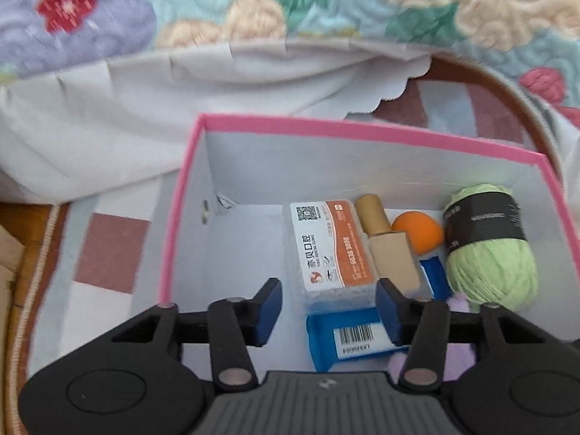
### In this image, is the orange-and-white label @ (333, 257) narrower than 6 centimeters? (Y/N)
Y

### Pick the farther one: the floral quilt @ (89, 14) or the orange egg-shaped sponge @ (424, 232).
The orange egg-shaped sponge

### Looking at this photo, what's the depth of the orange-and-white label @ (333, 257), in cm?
22 centimeters

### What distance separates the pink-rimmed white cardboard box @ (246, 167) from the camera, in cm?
23 centimeters

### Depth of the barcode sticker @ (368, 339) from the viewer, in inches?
9 inches

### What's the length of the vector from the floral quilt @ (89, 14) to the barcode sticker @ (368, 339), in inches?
13 inches

